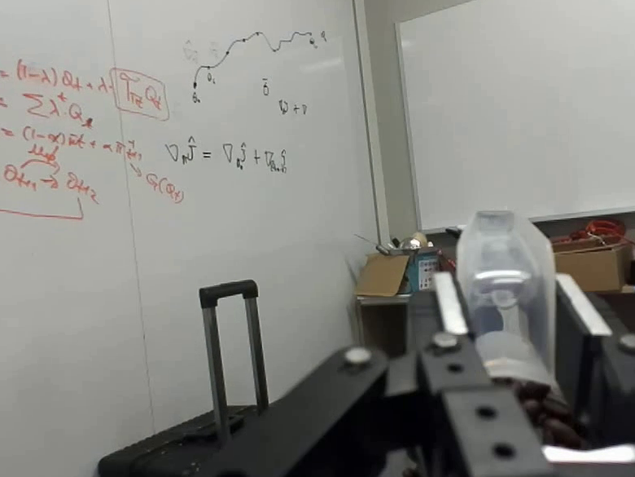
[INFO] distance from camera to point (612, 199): 2.22 m.
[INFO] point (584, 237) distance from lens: 2.11 m.
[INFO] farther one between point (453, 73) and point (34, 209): Point (453, 73).
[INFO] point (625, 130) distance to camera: 2.19 m.
